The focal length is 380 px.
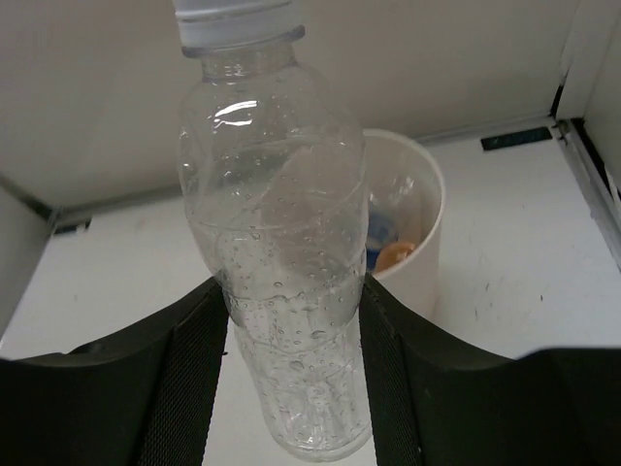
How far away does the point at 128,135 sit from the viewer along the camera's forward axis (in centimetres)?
76.0

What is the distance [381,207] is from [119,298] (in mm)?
551

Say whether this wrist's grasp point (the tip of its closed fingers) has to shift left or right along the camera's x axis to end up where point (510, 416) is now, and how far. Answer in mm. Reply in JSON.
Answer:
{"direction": "right", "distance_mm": 29}

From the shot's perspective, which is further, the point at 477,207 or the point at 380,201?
the point at 477,207

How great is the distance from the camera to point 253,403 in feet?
1.80

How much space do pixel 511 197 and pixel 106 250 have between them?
804 mm

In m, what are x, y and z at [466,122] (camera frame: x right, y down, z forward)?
(0.293, -0.219, 0.712)

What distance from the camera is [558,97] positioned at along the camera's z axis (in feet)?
2.16

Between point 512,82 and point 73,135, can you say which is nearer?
point 512,82

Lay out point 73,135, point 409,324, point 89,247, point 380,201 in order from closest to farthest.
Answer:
point 409,324
point 380,201
point 73,135
point 89,247

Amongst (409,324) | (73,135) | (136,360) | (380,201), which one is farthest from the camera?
(73,135)

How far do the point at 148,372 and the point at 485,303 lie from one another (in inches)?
20.88

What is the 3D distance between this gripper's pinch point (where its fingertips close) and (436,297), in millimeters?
424

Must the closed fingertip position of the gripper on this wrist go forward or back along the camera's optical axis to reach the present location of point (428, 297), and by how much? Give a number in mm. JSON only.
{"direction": "forward", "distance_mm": 316}

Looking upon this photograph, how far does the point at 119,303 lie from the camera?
734 millimetres

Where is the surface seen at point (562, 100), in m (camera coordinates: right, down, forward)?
(0.438, -0.241, 0.655)

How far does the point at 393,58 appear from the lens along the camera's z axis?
2.001 feet

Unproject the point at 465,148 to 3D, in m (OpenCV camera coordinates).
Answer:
(0.274, -0.161, 0.671)

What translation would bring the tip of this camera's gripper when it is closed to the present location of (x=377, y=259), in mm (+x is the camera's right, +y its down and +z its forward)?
(90, 9, 326)

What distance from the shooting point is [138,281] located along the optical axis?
749 millimetres

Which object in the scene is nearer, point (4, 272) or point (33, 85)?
point (33, 85)

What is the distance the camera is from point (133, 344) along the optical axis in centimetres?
7.9

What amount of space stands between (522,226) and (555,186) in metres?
0.09

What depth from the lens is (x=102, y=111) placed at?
711 millimetres

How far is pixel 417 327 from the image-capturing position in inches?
3.57

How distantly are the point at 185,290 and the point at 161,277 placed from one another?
0.07 meters

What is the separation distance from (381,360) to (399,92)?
25.53 inches
